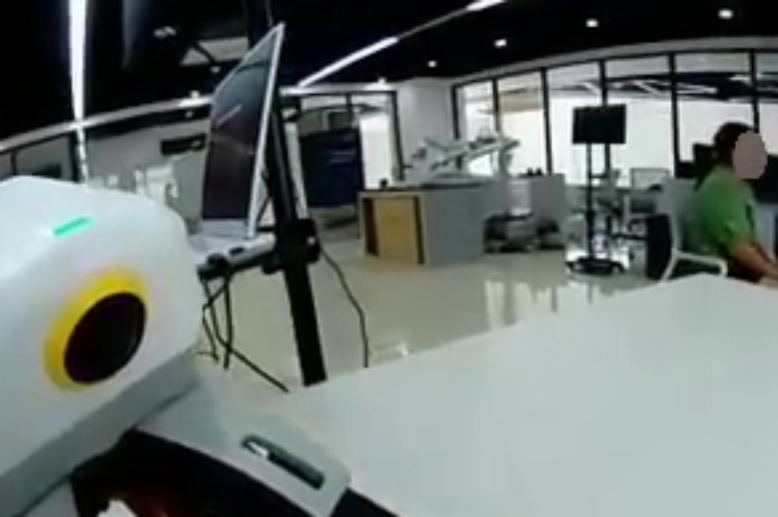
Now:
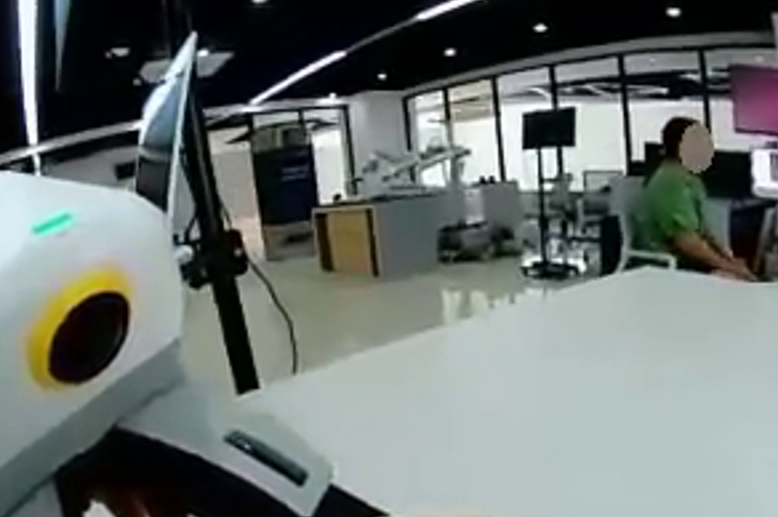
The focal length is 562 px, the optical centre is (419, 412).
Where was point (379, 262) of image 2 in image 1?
[425, 249]
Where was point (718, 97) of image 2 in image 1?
[767, 100]
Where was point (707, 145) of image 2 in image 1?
[760, 152]
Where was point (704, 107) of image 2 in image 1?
[754, 110]
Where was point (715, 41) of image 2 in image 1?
[766, 44]
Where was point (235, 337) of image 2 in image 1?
[305, 326]
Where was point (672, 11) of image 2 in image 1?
[725, 13]
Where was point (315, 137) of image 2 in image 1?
[362, 121]
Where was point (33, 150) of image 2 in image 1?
[78, 124]
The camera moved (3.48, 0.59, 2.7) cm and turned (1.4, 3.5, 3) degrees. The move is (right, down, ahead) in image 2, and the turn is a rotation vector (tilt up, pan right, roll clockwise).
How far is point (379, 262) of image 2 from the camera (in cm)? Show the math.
Same point in image 1: (425, 249)
Lens distortion: small
With the camera's turn undone = (425, 249) rotated by (-1.4, -3.5, -3) degrees = (383, 264)
Shift in x = 383 - 379 = 4 px, too small to triangulate
Depth by eye ≈ 491.8 cm
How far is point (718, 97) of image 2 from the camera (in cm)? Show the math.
Same point in image 1: (767, 100)
Lens distortion: too large to triangulate
Depth by eye ≈ 418.3 cm
